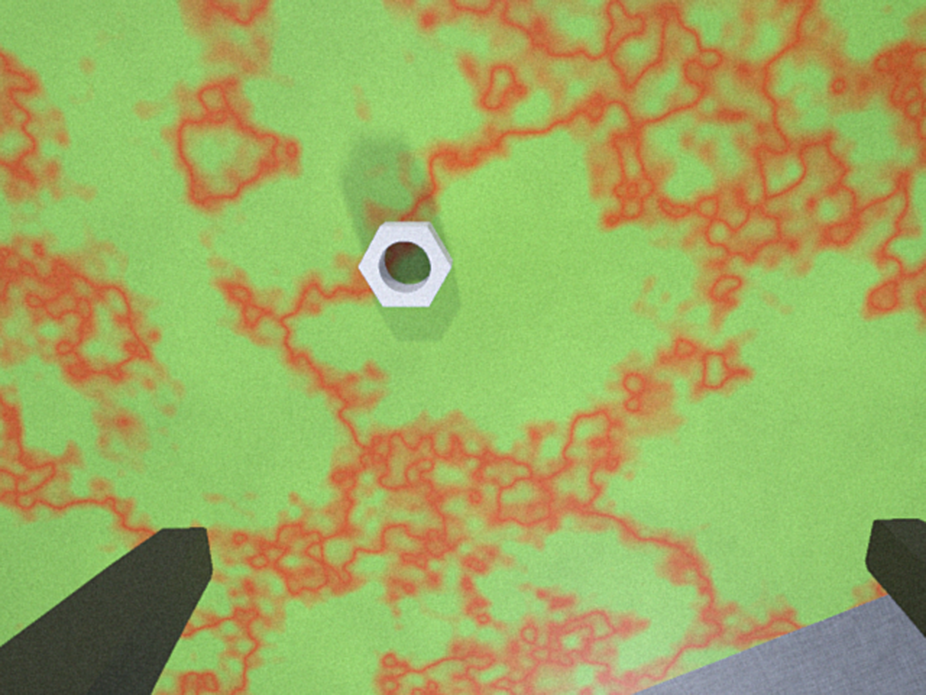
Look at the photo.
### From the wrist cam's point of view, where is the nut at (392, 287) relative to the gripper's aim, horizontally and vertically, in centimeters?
Left by 2.9 cm; up by 2.1 cm

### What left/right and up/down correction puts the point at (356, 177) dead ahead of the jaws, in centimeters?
Left by 3.8 cm; up by 4.7 cm

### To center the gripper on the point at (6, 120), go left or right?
Left

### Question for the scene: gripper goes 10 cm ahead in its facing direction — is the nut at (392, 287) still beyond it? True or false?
False

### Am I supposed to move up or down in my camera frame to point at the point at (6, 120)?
Up

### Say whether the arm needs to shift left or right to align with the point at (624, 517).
Right

